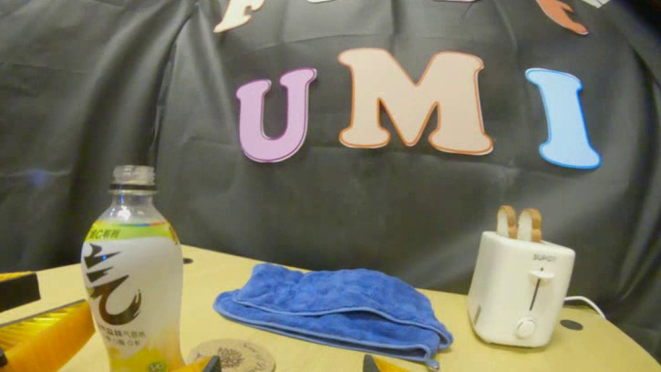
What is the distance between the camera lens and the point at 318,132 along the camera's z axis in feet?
2.579

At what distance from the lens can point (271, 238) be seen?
810mm

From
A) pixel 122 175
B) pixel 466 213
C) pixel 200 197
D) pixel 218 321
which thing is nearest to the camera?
pixel 122 175

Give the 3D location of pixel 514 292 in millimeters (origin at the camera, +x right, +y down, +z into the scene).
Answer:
(253, 143, 311)

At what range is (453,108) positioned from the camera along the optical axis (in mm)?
652

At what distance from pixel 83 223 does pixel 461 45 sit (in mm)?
1318

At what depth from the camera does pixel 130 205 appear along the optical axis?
0.143m

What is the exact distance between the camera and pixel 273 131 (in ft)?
2.768

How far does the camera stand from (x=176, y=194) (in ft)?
3.242

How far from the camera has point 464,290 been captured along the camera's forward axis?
59.0 centimetres

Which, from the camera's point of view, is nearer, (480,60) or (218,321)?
(218,321)

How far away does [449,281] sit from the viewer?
0.610m

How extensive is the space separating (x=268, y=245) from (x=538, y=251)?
2.264ft

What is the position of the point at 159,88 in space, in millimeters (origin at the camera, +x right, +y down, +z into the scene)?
(-695, -513, 1030)

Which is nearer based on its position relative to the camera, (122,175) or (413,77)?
(122,175)

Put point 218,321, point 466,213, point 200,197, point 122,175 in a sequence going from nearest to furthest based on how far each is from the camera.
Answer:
point 122,175
point 218,321
point 466,213
point 200,197

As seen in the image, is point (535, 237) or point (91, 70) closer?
point (535, 237)

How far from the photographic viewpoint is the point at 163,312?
0.138m

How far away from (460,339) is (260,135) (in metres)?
0.784

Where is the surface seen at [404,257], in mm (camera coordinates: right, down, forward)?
(181, 188, 666)

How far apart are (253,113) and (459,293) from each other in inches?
32.11

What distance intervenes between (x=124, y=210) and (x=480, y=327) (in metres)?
0.447

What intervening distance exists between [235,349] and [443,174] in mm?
587
